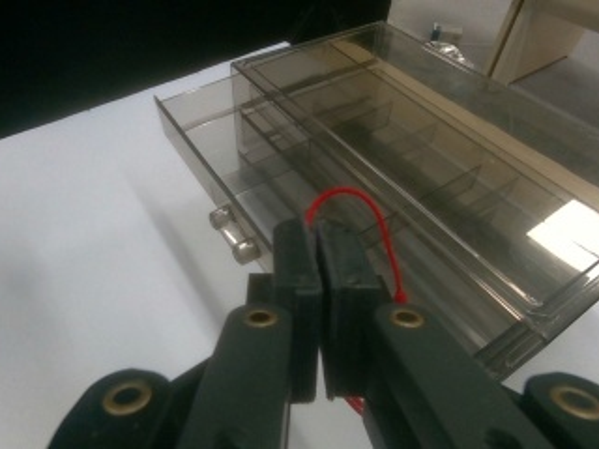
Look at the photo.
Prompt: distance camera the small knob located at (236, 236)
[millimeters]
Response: 197 millimeters

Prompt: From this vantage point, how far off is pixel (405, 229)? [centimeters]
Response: 20.1 centimeters

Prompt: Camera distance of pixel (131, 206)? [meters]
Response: 0.321 meters

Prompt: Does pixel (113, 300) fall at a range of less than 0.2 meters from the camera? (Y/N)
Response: N

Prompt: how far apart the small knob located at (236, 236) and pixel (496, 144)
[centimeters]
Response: 18.4 centimeters

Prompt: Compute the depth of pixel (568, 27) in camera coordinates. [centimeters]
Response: 164.5 centimeters

